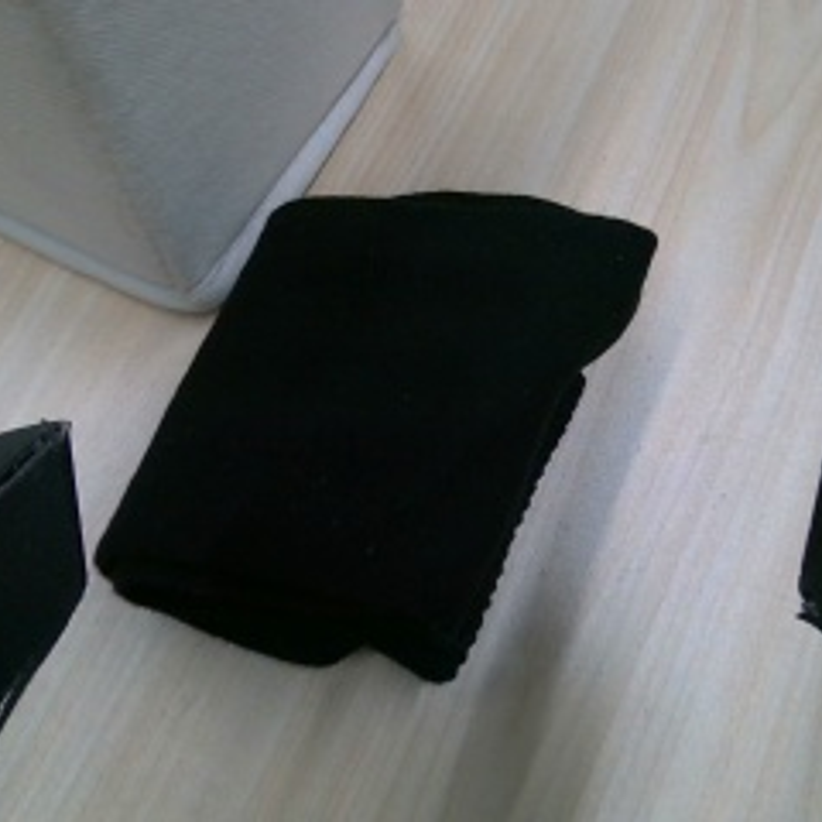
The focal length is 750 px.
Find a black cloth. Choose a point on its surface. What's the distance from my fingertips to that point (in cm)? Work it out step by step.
Where the fingertips would meet: pixel (437, 460), depth ≈ 11.4 cm
Black cloth: pixel (316, 522), depth ≈ 14.4 cm
Forward = object depth - fingertip depth = 14.4 - 11.4 = 3.0 cm
Right of the fingertips ≈ -2.1 cm
Down from the fingertips ≈ 1.4 cm
Straight-line distance = √(forward² + right² + down²) = √(3.0² + (-2.1)² + 1.4²) = 3.9 cm
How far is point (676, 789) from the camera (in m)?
0.14
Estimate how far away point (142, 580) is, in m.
0.14
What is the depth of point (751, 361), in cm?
17.1
